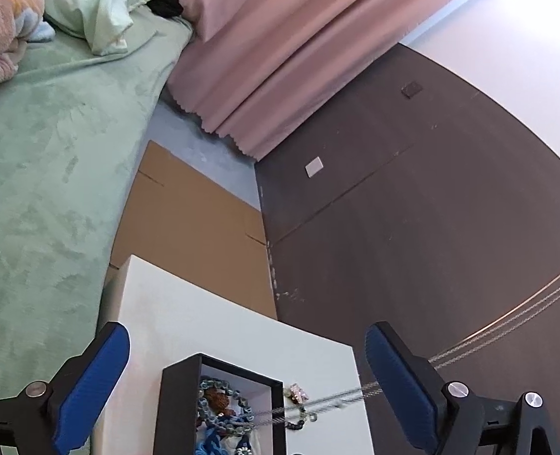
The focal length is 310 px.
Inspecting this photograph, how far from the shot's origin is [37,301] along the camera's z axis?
0.181m

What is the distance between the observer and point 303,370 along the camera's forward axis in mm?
399

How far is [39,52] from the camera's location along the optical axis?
31.0 centimetres

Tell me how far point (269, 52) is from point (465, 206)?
1.070 meters

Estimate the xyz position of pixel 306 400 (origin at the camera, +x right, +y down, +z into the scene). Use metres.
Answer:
(0.041, 0.231, 0.367)

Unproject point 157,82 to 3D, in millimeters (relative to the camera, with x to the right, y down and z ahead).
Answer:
(-259, -322, 582)

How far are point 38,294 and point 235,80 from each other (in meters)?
1.422

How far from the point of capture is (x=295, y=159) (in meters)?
1.577

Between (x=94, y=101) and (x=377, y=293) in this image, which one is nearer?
(x=94, y=101)

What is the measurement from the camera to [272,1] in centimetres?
112.7

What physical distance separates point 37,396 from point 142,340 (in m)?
0.208

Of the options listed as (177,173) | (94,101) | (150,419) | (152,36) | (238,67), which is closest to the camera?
(150,419)

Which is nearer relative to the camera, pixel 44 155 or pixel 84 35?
pixel 44 155

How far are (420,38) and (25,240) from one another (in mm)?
1890

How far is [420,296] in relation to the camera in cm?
82.2

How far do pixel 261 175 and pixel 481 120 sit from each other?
119.3cm

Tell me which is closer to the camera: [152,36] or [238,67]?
[152,36]

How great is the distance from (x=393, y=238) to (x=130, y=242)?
0.829m

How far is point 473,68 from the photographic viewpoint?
1.034 metres

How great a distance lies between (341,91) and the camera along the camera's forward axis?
5.158ft

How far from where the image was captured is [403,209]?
99.9cm

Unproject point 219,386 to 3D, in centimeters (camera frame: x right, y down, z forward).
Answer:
(-5.3, 14.5, 25.1)

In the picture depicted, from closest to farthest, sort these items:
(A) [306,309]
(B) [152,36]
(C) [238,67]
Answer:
1. (B) [152,36]
2. (A) [306,309]
3. (C) [238,67]
